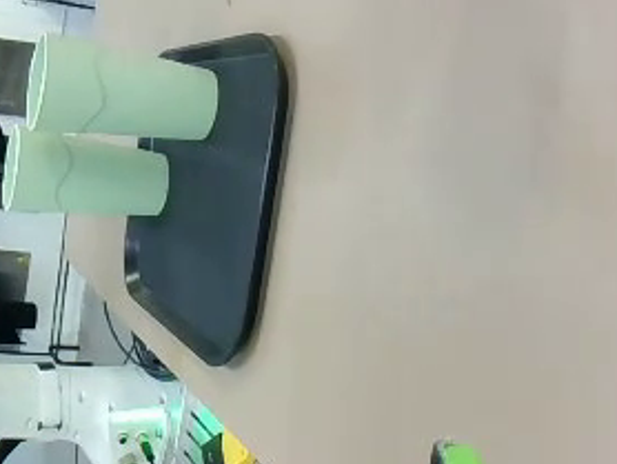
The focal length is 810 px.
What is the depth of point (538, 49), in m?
0.34
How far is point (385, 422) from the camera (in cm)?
43.1
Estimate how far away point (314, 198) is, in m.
0.53
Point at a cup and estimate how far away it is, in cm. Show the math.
Position in the image: (63, 176)
Edge pixels: (4, 166), (164, 193)
Size in the image = sqrt((164 - 4)**2 + (193 - 166)**2) = 162 px
Actual size ~ 16.2 cm
Distance = focal length * actual size / size in the image = 810 * 16.2 / 162 = 81.0 cm
